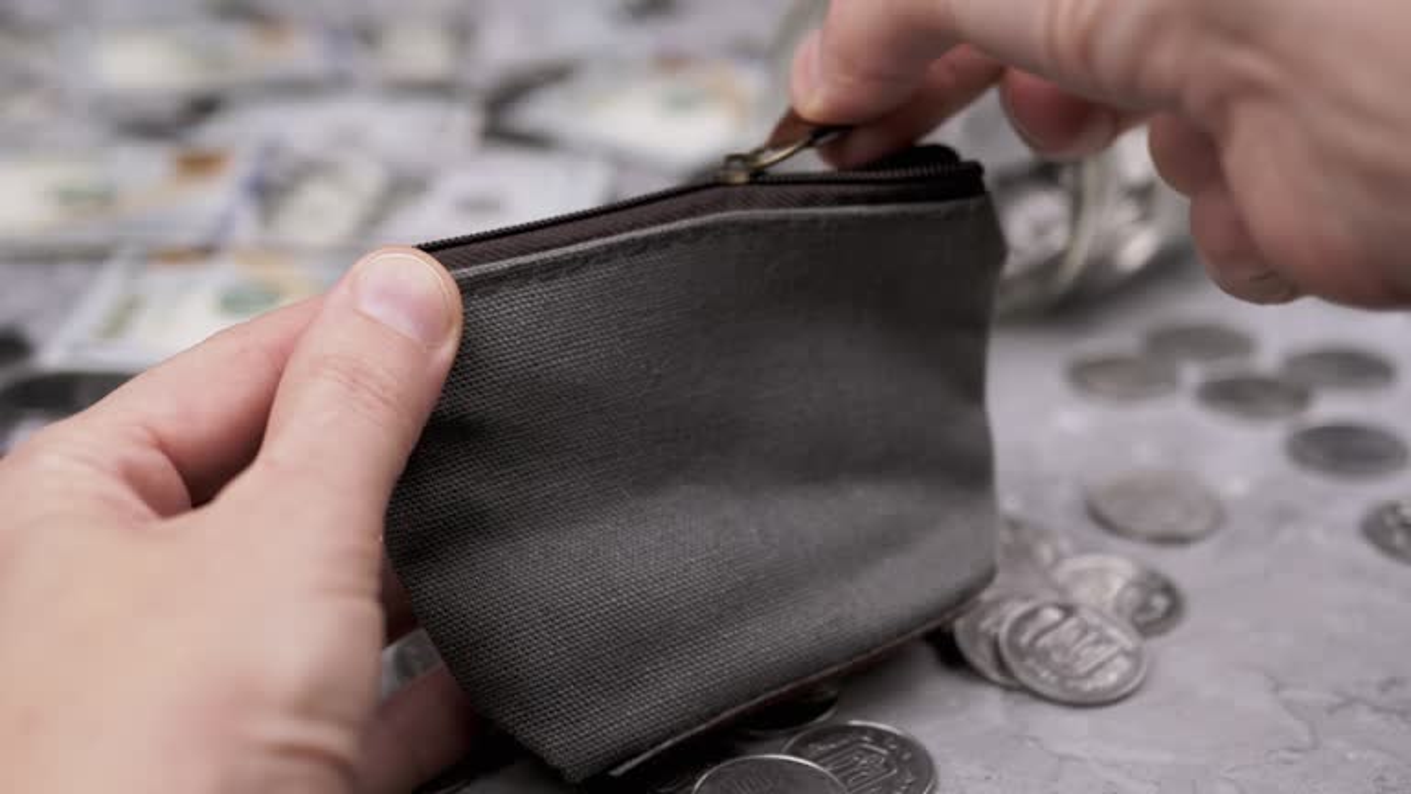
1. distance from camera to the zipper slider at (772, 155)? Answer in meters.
Approximately 0.345 m
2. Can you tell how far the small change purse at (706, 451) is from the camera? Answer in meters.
Approximately 0.325 m
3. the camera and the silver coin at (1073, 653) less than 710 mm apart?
Yep
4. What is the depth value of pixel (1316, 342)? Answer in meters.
Approximately 0.455 m
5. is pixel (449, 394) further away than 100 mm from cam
Yep
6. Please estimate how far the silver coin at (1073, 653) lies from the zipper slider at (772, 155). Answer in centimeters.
Approximately 10.1 cm
